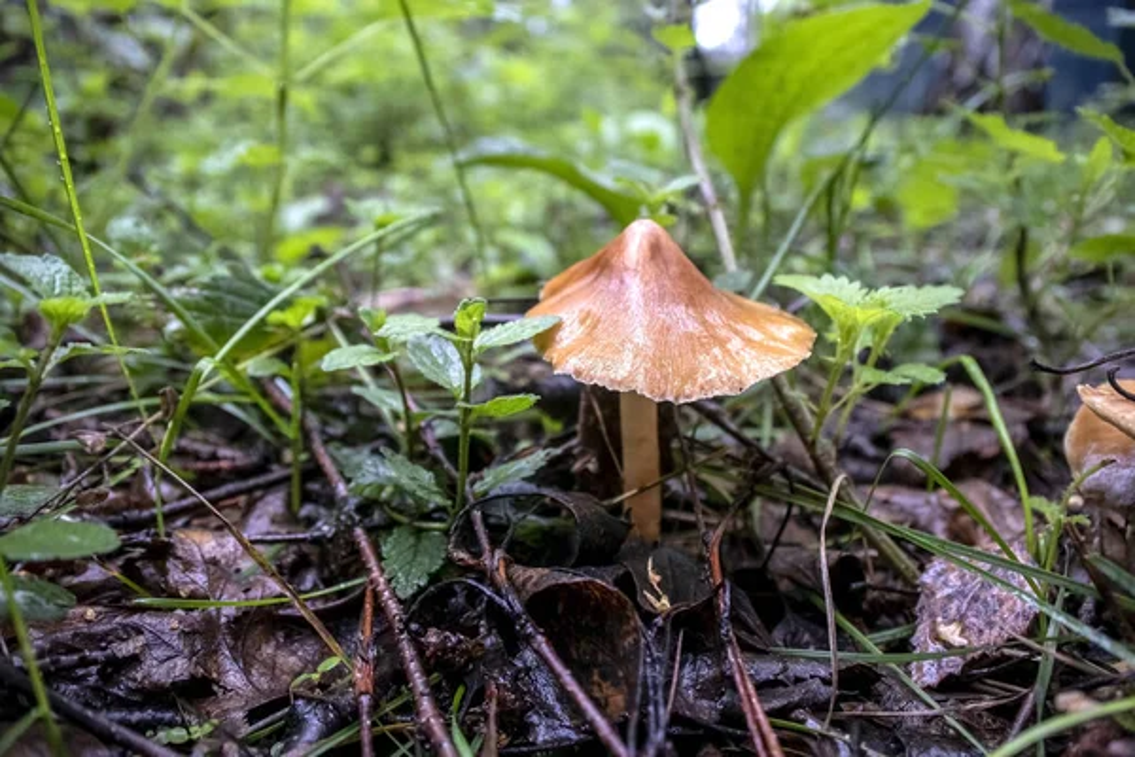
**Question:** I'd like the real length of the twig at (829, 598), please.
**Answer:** 39 mm, roughly.

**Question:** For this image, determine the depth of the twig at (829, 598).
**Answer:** I'd say 153 mm.

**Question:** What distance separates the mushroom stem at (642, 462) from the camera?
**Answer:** The camera is 186 mm from the mushroom stem at (642, 462).

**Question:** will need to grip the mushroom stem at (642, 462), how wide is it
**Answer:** 7 mm

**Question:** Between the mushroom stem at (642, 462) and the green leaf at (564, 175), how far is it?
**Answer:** About 100 mm, straight-line.

